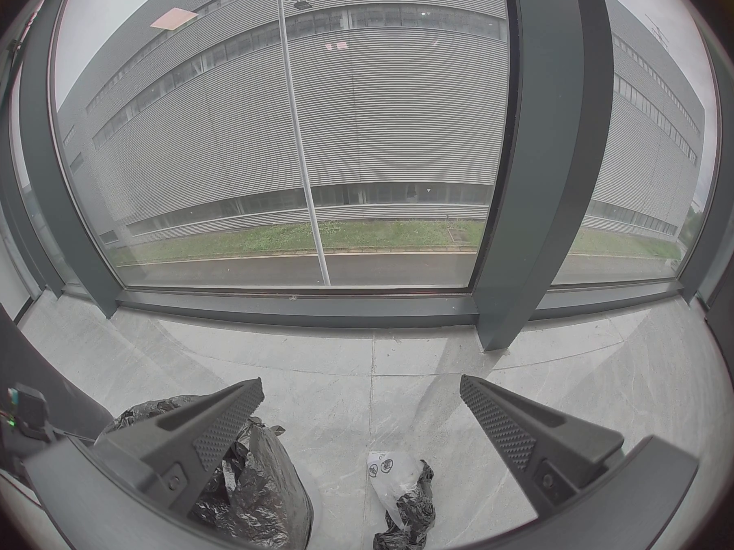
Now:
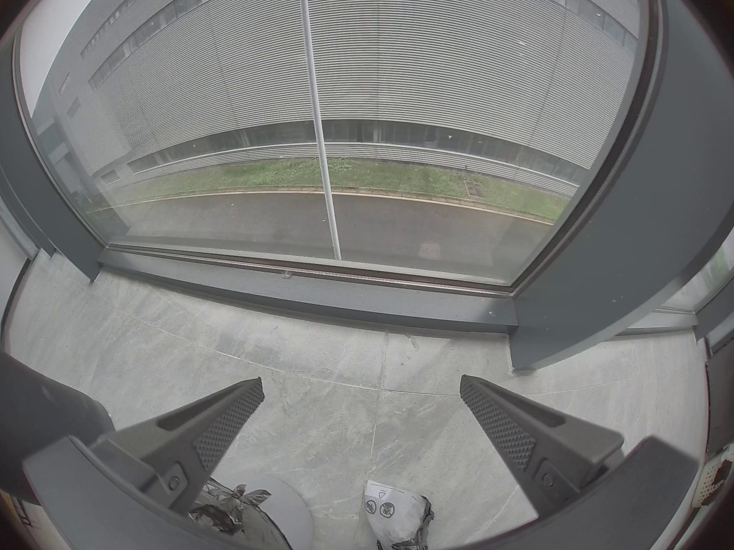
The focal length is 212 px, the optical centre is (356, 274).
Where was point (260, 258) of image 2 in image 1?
[273, 287]
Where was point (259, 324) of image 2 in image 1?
[272, 338]
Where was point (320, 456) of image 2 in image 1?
[326, 435]
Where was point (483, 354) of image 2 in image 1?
[455, 341]
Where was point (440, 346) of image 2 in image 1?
[419, 339]
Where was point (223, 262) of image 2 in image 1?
[242, 293]
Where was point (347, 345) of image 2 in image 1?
[343, 345]
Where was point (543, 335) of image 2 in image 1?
[494, 311]
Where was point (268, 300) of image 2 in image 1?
[280, 317]
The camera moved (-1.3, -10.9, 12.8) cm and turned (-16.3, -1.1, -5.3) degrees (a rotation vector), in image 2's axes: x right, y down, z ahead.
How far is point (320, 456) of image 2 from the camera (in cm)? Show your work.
Same point in image 1: (326, 435)
Lens distortion: too large to triangulate
Depth by eye ~ 28.0 cm
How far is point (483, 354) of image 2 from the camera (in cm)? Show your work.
Same point in image 1: (455, 341)
Lens distortion: too large to triangulate
Depth by eye ~ 35.9 cm
